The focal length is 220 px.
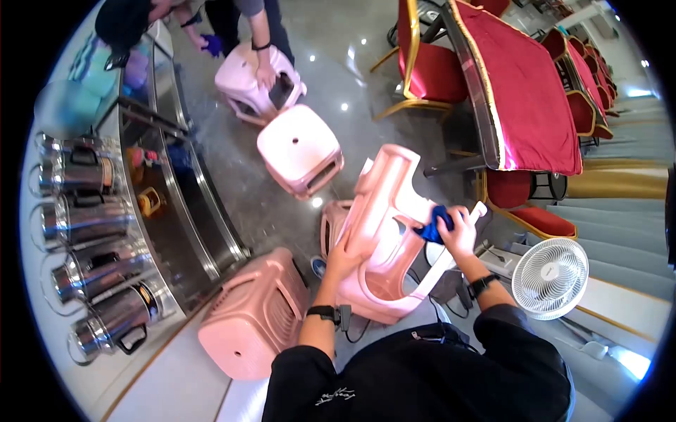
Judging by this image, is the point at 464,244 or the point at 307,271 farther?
the point at 307,271

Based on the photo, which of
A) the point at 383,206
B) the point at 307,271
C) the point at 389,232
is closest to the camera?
the point at 383,206

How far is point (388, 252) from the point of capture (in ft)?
3.03

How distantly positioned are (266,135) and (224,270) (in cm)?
72.4

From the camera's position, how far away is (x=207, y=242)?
1140 millimetres

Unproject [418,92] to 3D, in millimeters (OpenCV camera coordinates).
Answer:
(327, -625, 918)

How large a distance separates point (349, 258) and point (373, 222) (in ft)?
0.38

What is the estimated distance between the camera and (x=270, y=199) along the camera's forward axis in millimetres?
1243

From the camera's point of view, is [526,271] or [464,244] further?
[526,271]

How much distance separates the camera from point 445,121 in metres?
1.33

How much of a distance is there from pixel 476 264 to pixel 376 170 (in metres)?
0.37

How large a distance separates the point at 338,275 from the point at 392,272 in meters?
0.43

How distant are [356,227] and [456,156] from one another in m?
0.97

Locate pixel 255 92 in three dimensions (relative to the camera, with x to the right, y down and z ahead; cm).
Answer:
(-44.3, -56.3, 79.0)

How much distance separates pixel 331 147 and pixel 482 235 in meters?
1.29

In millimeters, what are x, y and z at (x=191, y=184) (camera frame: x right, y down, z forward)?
(-981, -199, 1037)

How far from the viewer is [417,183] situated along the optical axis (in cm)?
141.9

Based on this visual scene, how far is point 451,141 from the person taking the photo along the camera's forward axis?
1.36 meters

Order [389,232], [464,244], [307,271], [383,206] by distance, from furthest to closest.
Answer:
[307,271] → [389,232] → [383,206] → [464,244]

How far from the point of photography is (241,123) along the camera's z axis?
1.15 meters

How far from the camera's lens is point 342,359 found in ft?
1.94

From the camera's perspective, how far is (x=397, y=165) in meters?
0.56
